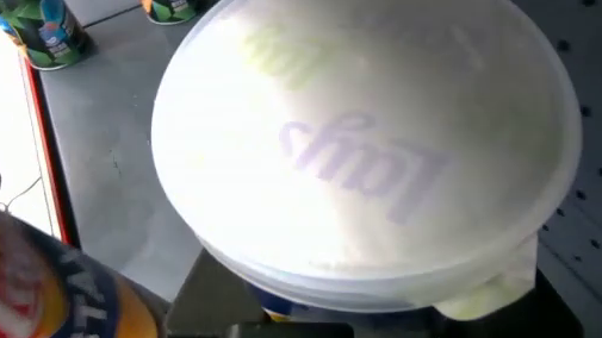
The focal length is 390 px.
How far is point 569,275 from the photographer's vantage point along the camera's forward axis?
24.6 cm

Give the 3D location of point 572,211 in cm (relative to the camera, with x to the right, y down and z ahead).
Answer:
(15.7, 2.5, 22.1)

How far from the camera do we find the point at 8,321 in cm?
12.1

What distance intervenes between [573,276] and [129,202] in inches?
12.66

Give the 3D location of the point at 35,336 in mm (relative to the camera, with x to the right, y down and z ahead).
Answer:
(-83, 53, 128)

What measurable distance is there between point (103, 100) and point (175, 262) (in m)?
0.195

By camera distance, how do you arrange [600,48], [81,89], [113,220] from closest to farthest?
1. [600,48]
2. [113,220]
3. [81,89]

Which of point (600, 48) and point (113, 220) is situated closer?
point (600, 48)

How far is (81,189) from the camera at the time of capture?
33.0 centimetres

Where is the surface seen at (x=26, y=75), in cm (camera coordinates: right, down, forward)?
(-29.0, -9.9, 42.2)

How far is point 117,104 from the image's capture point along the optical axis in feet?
1.251

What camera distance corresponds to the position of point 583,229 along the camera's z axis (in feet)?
0.719

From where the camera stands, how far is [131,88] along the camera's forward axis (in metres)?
0.391

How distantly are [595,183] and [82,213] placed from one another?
1.141 ft

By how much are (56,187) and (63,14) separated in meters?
0.182

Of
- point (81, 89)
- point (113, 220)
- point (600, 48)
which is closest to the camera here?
point (600, 48)

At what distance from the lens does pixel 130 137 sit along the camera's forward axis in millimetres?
356

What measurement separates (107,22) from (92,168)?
0.210 metres

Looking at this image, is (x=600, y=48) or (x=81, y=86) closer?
(x=600, y=48)

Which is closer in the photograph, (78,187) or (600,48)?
(600,48)

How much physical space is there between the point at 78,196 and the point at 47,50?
0.176 m

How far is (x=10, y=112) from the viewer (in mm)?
404

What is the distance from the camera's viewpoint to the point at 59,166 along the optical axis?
1.154 ft
